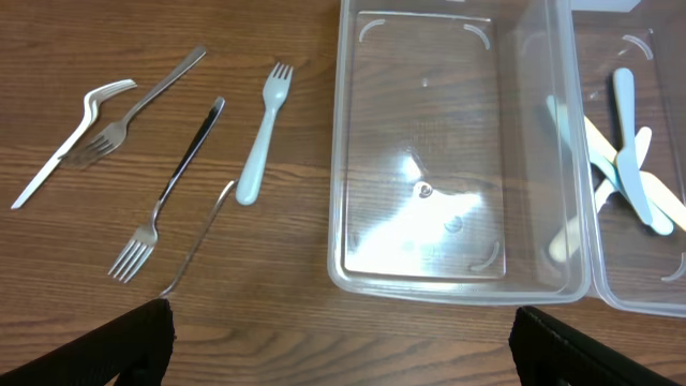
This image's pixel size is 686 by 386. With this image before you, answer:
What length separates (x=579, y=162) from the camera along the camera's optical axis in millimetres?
261

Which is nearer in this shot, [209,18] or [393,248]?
[393,248]

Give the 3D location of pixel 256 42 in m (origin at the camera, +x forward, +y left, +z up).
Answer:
(0.384, 0.097, 0.168)

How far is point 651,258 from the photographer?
34.2 centimetres

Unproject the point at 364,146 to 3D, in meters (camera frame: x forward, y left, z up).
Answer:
(0.360, -0.021, 0.049)

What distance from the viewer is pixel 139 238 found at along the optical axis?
1.093 feet

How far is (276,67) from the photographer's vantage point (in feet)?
1.231

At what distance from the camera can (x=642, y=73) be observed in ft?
1.268

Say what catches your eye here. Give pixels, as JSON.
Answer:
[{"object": "empty tub", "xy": [342, 161]}]

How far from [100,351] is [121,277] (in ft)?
1.007

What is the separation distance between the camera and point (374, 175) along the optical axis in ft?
1.161

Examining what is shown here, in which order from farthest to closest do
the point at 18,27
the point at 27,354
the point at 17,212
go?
the point at 18,27
the point at 17,212
the point at 27,354

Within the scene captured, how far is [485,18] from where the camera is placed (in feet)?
1.282

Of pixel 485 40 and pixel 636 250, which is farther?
pixel 485 40

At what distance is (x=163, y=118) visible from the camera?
0.361 m

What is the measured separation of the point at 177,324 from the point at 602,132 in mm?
472

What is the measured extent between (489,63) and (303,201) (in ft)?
0.836

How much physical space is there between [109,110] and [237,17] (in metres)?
0.170
